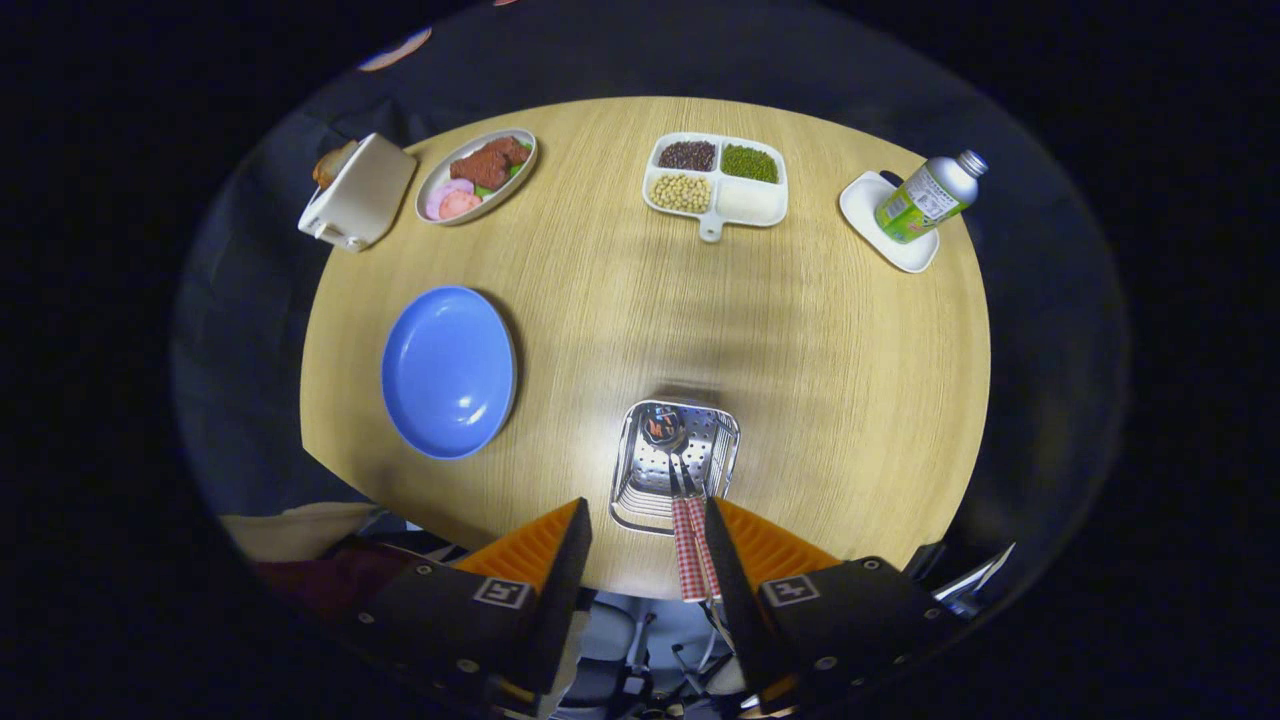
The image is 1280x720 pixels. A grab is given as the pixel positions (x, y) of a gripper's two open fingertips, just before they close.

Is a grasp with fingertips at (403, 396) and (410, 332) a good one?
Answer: No

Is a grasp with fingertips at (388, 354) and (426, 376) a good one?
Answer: Yes

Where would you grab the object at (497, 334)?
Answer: [[478, 380], [524, 405]]

